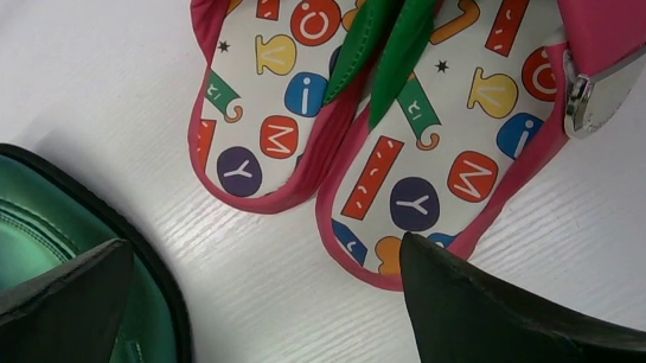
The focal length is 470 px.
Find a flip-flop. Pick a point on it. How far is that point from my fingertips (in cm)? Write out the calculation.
Where the fingertips would meet: pixel (264, 248), depth ~ 14.9 cm
Flip-flop: pixel (480, 95), depth ~ 21.8 cm
Forward = object depth - fingertip depth = 21.8 - 14.9 = 6.9 cm
Right of the fingertips ~ 9.8 cm
Down from the fingertips ~ -6.2 cm
Straight-line distance = sqrt(forward**2 + right**2 + down**2) = sqrt(6.9**2 + 9.8**2 + (-6.2)**2) = 13.5 cm
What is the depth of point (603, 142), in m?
0.238
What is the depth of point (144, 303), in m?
0.276
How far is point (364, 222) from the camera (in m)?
0.231
